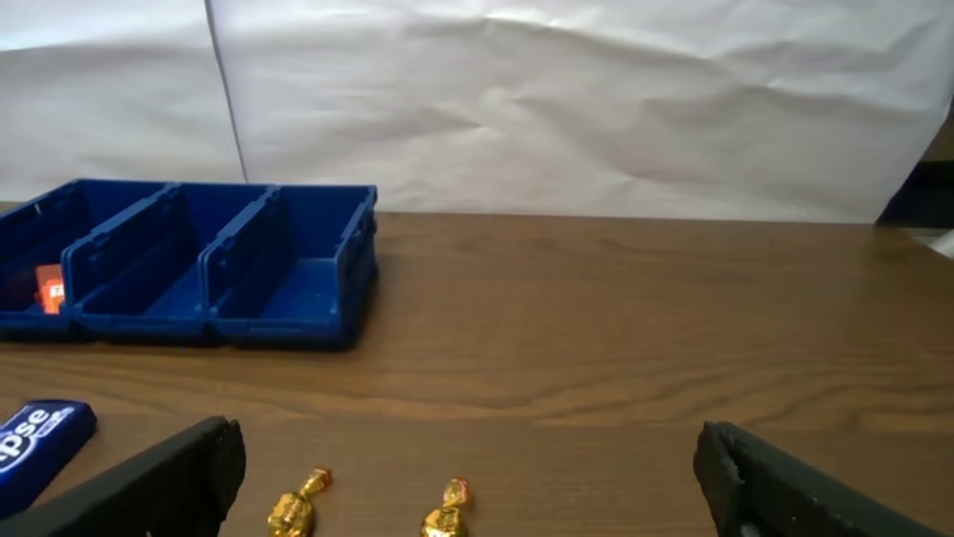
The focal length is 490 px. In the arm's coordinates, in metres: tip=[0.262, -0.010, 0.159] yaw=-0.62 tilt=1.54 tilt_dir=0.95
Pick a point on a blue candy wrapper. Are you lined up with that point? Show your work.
Blue candy wrapper: at (51, 427)
Where the gripper would land if lowered straight down: below the picture
Error right in the picture ~ -0.246 m
Error up in the picture ~ 0.123 m
Picture right, in the arm's axes = (cos(yaw), sin(yaw)) = (cos(-0.62), sin(-0.62)) = (0.814, -0.581)
Picture up, in the arm's axes = (-sin(yaw), cos(yaw)) = (0.581, 0.814)
Move = error right * picture right + error up * picture up = -0.246 * (0.814, -0.581) + 0.123 * (0.581, 0.814) = (-0.129, 0.243) m
Goal = tip + move = (0.262, -0.010) + (-0.129, 0.243) = (0.133, 0.233) m
Distance to move = sqrt((-0.129)**2 + 0.243**2) = 0.275 m
Lined up (within 0.02 m)? 0.275 >= 0.02, so no
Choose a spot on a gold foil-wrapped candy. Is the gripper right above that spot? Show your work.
Gold foil-wrapped candy: at (292, 512)
Where the gripper would land if lowered straight down: below the picture
Error right in the picture ~ -0.095 m
Error up in the picture ~ 0.085 m
Picture right, in the arm's axes = (cos(yaw), sin(yaw)) = (cos(-0.62), sin(-0.62)) = (0.814, -0.581)
Picture up, in the arm's axes = (-sin(yaw), cos(yaw)) = (0.581, 0.814)
Move = error right * picture right + error up * picture up = -0.095 * (0.814, -0.581) + 0.085 * (0.581, 0.814) = (-0.028, 0.124) m
Goal = tip + move = (0.262, -0.010) + (-0.028, 0.124) = (0.234, 0.114) m
Distance to move = sqrt((-0.028)**2 + 0.124**2) = 0.127 m
Lined up (within 0.02 m)? 0.127 >= 0.02, so no
